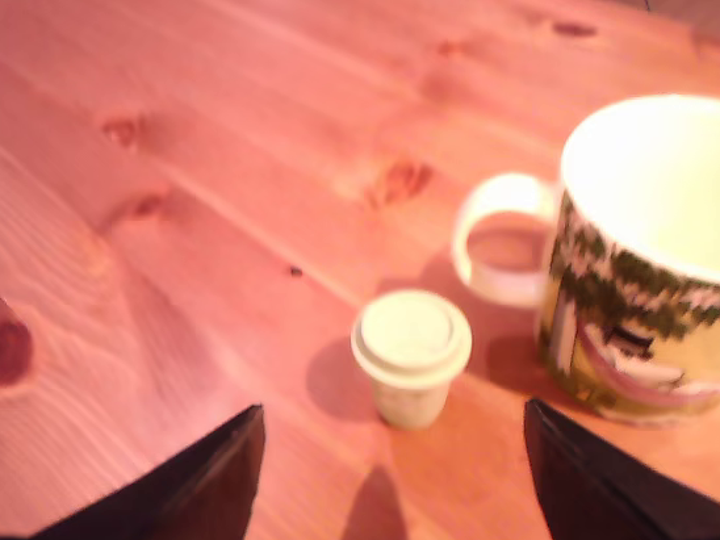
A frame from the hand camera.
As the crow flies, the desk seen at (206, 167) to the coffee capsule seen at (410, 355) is 7.1 inches.
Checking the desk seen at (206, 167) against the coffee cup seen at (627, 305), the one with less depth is the coffee cup.
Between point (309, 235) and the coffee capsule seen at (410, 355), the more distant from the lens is point (309, 235).
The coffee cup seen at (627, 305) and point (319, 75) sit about 10.3 inches from each other.
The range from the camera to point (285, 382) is 8.6 inches.
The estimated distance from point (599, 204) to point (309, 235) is 4.9 inches.
